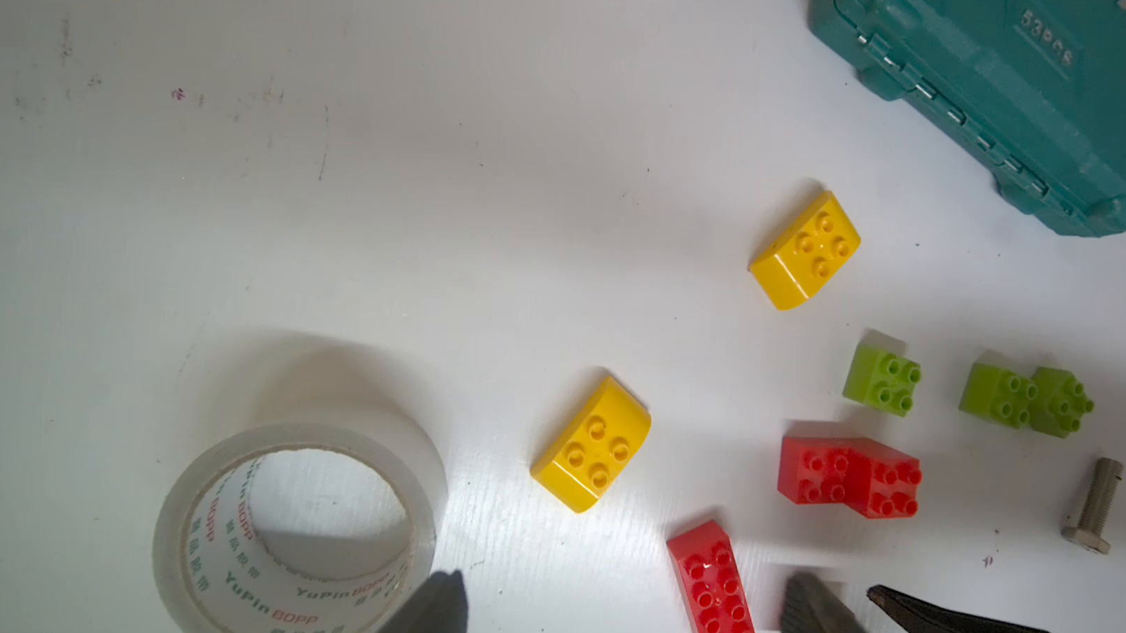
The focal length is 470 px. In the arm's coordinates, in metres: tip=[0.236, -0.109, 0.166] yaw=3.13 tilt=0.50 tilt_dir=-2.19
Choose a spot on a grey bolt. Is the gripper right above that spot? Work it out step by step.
Grey bolt: at (1086, 532)
Spot straight below the gripper: (536, 418)
Error right in the image ≈ 0.384 m
Error up in the image ≈ -0.101 m
Image right, in the arm's axes = (cos(yaw), sin(yaw)) = (cos(3.13), sin(3.13)) = (-1.000, 0.012)
Image up, in the arm's axes = (-sin(yaw), cos(yaw)) = (-0.012, -1.000)
Move = error right × image right + error up × image up = 0.384 × (-1.000, 0.012) + (-0.101) × (-0.012, -1.000) = (-0.383, 0.106) m
Target = tip + move = (0.236, -0.109) + (-0.383, 0.106) = (-0.147, -0.003) m
Length of the move = √((-0.383)² + 0.106²) = 0.397 m
Lined up (within 0.02 m)? 0.397 ≥ 0.02, so no
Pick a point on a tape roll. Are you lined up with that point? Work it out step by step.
Tape roll: at (278, 620)
Spot straight below the gripper: (536, 418)
Error right in the image ≈ -0.107 m
Error up in the image ≈ -0.064 m
Image right, in the arm's axes = (cos(yaw), sin(yaw)) = (cos(3.13), sin(3.13)) = (-1.000, 0.012)
Image up, in the arm's axes = (-sin(yaw), cos(yaw)) = (-0.012, -1.000)
Move = error right × image right + error up × image up = -0.107 × (-1.000, 0.012) + (-0.064) × (-0.012, -1.000) = (0.108, 0.063) m
Target = tip + move = (0.236, -0.109) + (0.108, 0.063) = (0.344, -0.046) m
Length of the move = √(0.108² + 0.063²) = 0.125 m
Lined up (within 0.02 m)? 0.125 ≥ 0.02, so no
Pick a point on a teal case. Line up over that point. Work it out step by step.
Teal case: at (1054, 30)
Spot straight below the gripper: (536, 418)
Error right in the image ≈ 0.257 m
Error up in the image ≈ 0.184 m
Image right, in the arm's axes = (cos(yaw), sin(yaw)) = (cos(3.13), sin(3.13)) = (-1.000, 0.012)
Image up, in the arm's axes = (-sin(yaw), cos(yaw)) = (-0.012, -1.000)
Move = error right × image right + error up × image up = 0.257 × (-1.000, 0.012) + 0.184 × (-0.012, -1.000) = (-0.259, -0.181) m
Target = tip + move = (0.236, -0.109) + (-0.259, -0.181) = (-0.023, -0.290) m
Length of the move = √((-0.259)² + (-0.181)²) = 0.316 m
Already lined up (within 0.02 m)? 0.316 ≥ 0.02, so no
